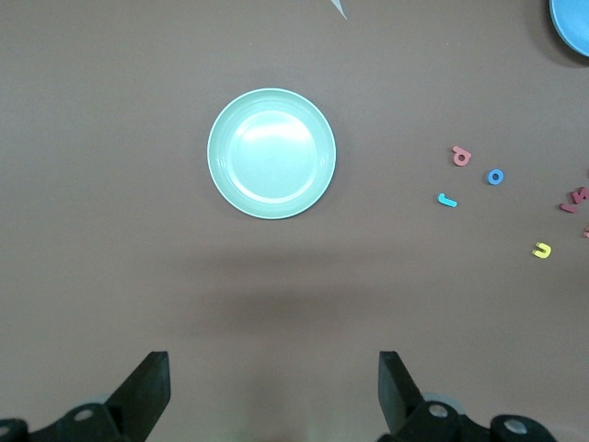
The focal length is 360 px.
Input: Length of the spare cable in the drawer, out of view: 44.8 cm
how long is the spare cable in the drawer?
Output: 44.8 cm
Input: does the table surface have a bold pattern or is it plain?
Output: plain, no bold pattern
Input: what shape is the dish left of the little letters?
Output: It is round.
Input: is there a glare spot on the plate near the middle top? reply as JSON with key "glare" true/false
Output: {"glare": true}
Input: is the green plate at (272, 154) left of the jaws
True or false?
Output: True
